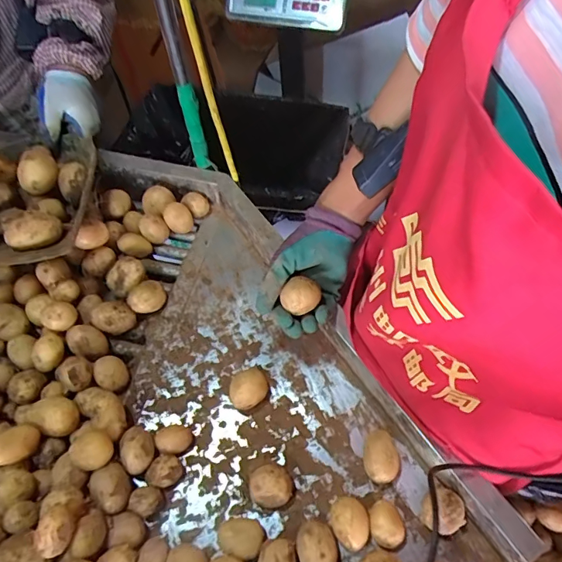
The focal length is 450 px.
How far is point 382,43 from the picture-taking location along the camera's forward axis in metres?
1.048

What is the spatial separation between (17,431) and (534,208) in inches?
19.70

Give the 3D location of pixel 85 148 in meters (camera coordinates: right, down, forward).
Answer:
(-0.273, -0.186, 0.634)

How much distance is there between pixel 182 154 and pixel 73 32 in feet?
0.933

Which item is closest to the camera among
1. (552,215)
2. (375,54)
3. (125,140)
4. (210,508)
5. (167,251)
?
(552,215)

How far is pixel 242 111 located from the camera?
33.43 inches

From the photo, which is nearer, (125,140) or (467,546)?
(467,546)

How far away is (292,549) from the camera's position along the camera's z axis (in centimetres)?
43.5

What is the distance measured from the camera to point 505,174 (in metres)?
0.181

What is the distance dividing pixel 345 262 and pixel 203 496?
0.297 metres

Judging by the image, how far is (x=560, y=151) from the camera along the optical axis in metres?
0.199

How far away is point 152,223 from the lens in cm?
62.2

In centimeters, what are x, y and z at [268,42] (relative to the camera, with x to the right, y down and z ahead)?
(-5.6, -104.1, 197.6)

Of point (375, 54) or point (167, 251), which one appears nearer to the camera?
point (167, 251)

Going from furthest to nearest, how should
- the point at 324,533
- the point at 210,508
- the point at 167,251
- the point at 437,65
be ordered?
the point at 167,251, the point at 210,508, the point at 324,533, the point at 437,65

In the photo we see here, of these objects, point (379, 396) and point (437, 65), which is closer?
point (437, 65)

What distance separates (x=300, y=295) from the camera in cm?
47.3

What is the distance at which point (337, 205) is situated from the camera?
48.3cm

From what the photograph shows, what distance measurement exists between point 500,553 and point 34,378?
520mm

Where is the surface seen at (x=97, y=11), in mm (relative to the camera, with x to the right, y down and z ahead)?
(-258, -379, 637)

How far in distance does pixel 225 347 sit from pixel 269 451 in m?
0.137

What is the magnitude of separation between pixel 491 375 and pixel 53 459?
44.7 cm

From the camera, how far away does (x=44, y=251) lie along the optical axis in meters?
0.529
